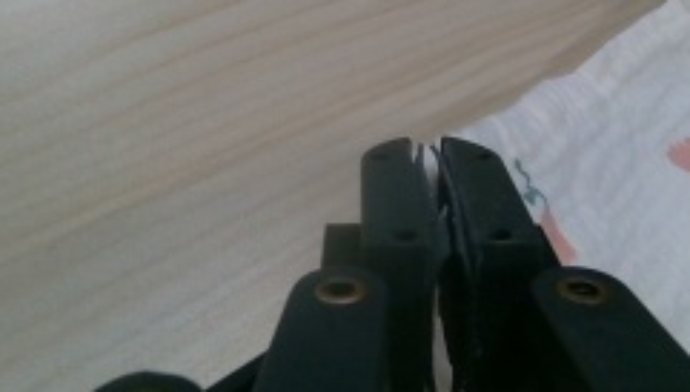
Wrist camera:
Input: please estimate depth for the spot at (18, 359)
I need it in centimeters. Format: JSON
Output: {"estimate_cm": 12}
Input: Give the depth of the spot at (153, 384) relative to the camera. I need it in centimeters. Format: JSON
Output: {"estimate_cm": 6}
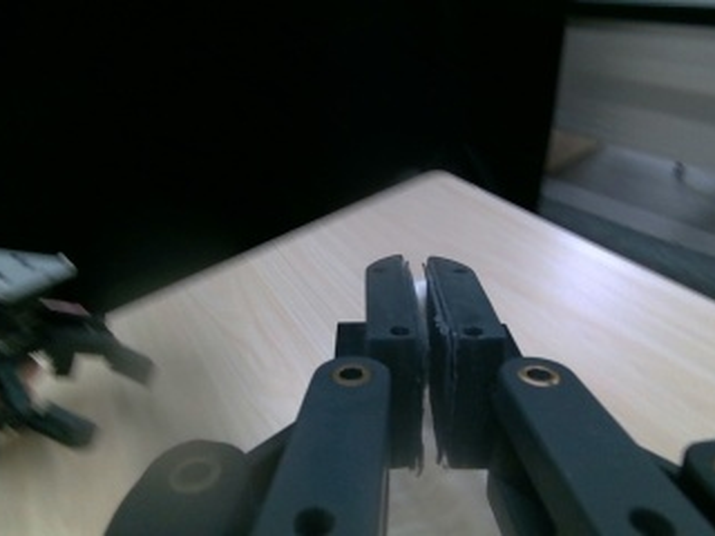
Input: please estimate depth for the spot at (499, 465)
I need it in centimeters. Format: JSON
Output: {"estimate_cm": 7}
Input: Give the depth of the spot at (273, 492) relative to the camera. I need it in centimeters. Format: JSON
Output: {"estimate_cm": 5}
